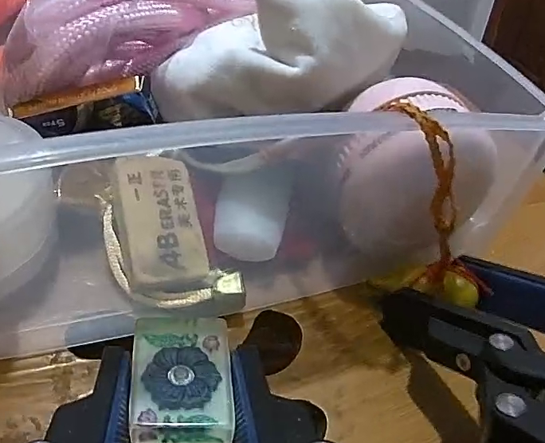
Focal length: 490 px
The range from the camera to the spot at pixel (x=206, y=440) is 107 mm.
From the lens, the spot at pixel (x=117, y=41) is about 148 mm away.
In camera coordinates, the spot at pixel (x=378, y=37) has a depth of 156 mm.
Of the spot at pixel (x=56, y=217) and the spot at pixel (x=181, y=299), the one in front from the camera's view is the spot at pixel (x=56, y=217).
